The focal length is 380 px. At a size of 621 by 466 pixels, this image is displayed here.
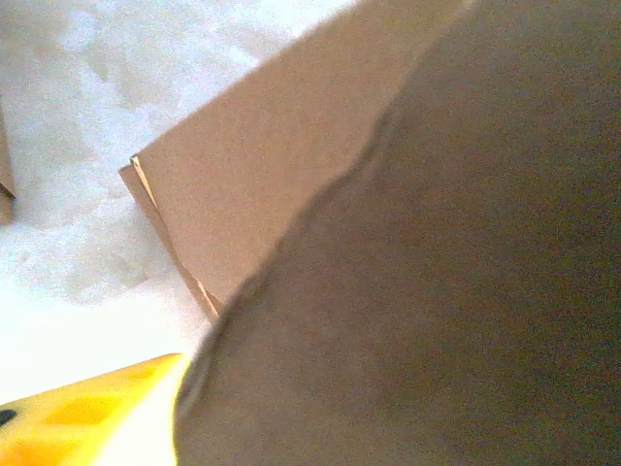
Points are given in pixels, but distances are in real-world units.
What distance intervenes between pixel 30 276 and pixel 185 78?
130 millimetres

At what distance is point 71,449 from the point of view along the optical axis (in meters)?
0.059

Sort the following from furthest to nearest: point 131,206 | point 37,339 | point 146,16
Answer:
point 146,16, point 131,206, point 37,339

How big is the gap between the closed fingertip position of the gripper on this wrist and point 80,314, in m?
0.133

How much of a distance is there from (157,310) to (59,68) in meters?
0.133

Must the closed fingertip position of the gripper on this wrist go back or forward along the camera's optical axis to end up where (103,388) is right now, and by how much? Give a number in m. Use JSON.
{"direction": "back", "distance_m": 0.021}

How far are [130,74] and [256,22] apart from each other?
0.087m

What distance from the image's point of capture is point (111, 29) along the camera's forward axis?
20.6 cm

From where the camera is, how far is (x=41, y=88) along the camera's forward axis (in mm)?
188

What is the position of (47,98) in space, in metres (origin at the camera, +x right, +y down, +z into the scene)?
(-0.128, -0.068, 0.188)

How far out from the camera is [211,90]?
0.722ft

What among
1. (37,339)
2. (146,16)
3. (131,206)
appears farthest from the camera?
(146,16)

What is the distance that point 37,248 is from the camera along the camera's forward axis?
0.572ft

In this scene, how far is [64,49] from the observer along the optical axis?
19.5 cm

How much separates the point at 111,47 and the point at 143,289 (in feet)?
0.433

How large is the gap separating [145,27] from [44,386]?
191 mm

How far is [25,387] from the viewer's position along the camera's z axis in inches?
6.41

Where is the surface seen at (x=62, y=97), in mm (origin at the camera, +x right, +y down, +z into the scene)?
(-122, -70, 190)

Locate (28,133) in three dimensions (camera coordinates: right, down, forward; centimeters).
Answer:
(-13.3, -4.9, 18.2)

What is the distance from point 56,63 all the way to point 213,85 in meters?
0.079

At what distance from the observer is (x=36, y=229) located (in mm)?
175

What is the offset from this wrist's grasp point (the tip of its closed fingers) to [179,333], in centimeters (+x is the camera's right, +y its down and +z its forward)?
(-6.3, 1.4, 9.5)

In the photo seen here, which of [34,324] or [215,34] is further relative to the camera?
[215,34]

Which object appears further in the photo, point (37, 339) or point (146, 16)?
point (146, 16)

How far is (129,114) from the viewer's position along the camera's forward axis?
201 millimetres

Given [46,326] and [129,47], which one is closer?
[46,326]
